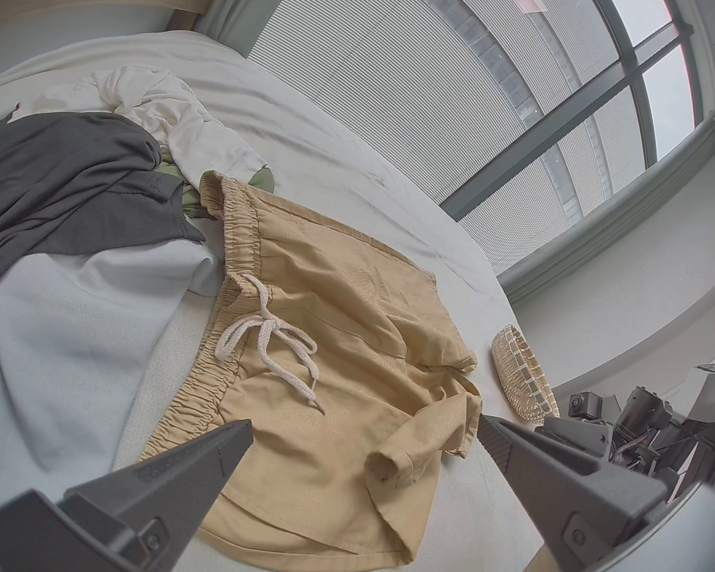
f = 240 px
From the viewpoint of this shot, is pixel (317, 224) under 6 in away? No
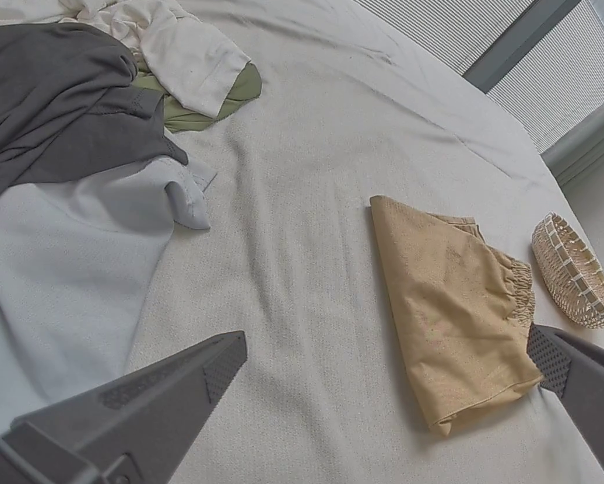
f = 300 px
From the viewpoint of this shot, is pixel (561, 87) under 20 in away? No
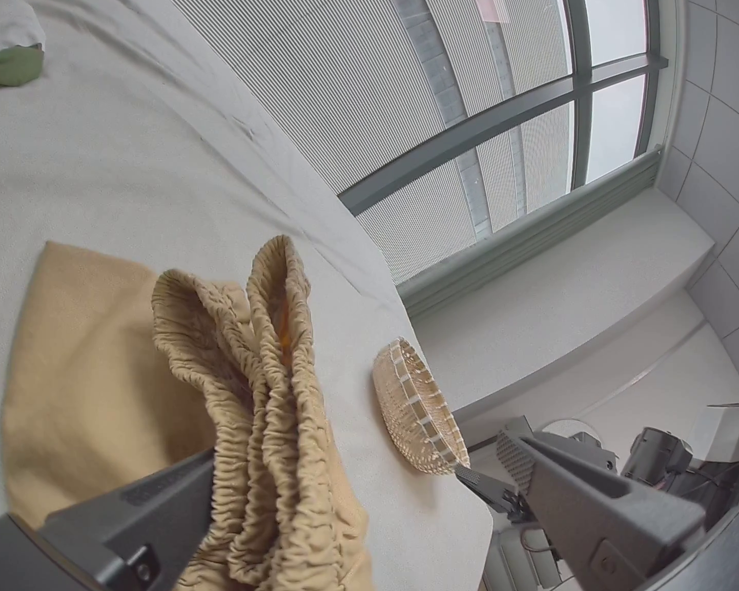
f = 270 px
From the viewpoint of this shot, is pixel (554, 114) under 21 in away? No
